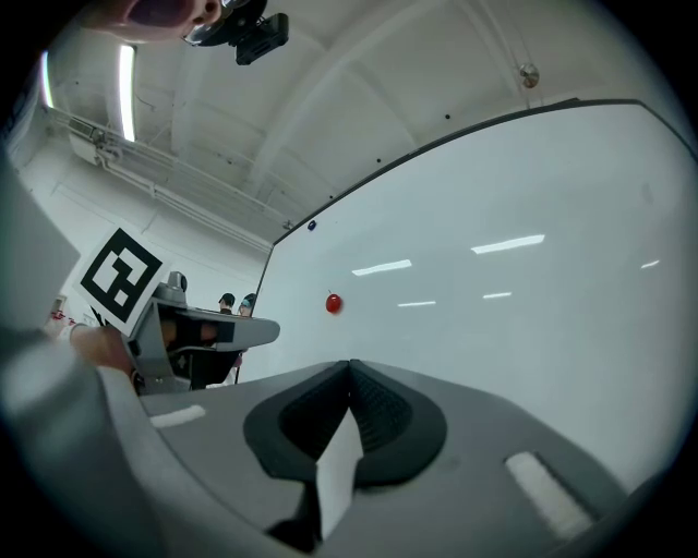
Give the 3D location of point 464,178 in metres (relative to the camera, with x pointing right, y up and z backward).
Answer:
(0.158, 0.138, -0.181)

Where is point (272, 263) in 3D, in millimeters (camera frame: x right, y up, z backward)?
(-279, 52, -563)

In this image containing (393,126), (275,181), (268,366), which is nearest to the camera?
(268,366)

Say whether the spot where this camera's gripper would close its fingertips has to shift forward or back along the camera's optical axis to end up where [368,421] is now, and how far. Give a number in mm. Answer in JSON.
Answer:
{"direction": "back", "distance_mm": 29}

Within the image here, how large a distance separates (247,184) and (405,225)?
3.326 meters

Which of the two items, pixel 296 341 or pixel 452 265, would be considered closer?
pixel 452 265

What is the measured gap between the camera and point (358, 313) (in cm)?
22.1

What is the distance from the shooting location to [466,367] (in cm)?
11.6

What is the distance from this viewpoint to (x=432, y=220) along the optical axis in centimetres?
19.6

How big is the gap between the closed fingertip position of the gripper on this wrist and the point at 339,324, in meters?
0.130

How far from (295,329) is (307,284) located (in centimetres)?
9.4

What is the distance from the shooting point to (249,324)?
0.137 m

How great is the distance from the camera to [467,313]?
0.133 m

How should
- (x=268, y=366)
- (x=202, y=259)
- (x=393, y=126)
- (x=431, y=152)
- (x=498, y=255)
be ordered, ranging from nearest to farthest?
1. (x=498, y=255)
2. (x=431, y=152)
3. (x=268, y=366)
4. (x=393, y=126)
5. (x=202, y=259)

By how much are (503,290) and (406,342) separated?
10.8 centimetres

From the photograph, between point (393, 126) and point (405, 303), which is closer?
point (405, 303)

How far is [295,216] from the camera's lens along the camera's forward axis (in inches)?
118.45

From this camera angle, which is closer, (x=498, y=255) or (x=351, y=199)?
(x=498, y=255)

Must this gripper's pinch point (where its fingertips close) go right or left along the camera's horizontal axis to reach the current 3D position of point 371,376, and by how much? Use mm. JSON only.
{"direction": "right", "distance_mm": 19}

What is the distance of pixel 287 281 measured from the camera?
0.411m

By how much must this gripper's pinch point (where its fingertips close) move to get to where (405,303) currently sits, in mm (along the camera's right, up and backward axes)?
(70, 23, -74)

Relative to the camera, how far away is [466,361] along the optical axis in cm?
11.8

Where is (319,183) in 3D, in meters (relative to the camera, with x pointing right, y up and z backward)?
(-0.503, 1.564, -2.504)

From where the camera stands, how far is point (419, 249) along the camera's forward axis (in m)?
0.194

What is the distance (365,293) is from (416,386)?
161 millimetres

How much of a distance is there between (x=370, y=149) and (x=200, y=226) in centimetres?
294.2

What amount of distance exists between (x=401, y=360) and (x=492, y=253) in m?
0.143
